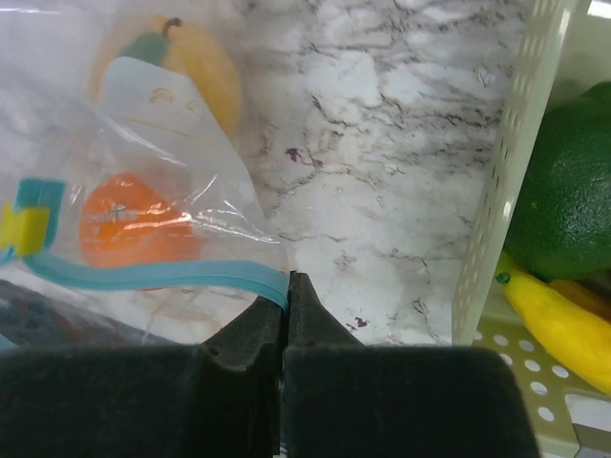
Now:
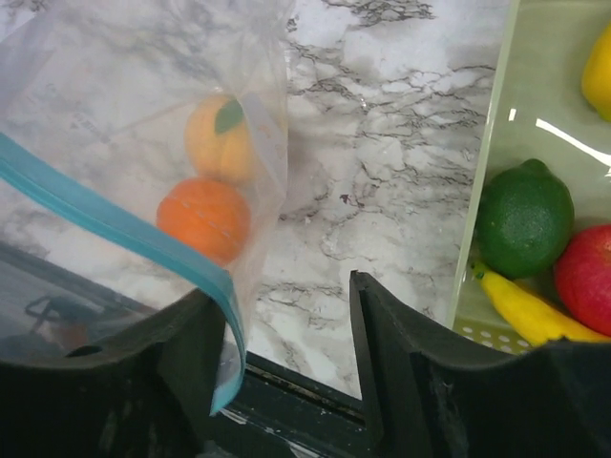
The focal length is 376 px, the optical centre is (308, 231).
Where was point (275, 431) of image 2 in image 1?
hidden
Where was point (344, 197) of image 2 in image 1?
[291, 153]
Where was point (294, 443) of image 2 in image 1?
hidden
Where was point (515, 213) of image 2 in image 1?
[577, 189]
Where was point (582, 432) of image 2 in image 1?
on the gripper
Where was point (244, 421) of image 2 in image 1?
hidden
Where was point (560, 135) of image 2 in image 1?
out of view
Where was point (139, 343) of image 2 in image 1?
on the gripper
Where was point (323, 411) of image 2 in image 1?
hidden
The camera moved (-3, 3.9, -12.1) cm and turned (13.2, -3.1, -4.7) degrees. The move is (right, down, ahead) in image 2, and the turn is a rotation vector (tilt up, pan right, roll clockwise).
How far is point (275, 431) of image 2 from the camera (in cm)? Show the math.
In image 1: hidden, so can't triangulate
Estimated depth ≈ 45.5 cm
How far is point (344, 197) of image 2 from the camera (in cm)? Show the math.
In image 1: (291, 153)
Lens distortion: small
Without the rotation = (291, 153) rotated by (-13.2, 3.1, 4.7) degrees = (314, 240)
Shift in y = 240 - 197 = 43 px
Pixels from centre = 240 - 231 = 9 px
Depth = (focal length × move down - pixels from centre × move ahead) / shift = (376 × 3.9 - 9 × (-12.1)) / 43 = (1466.4 - (-108.9)) / 43 = 1575.3 / 43 = 36.6 cm
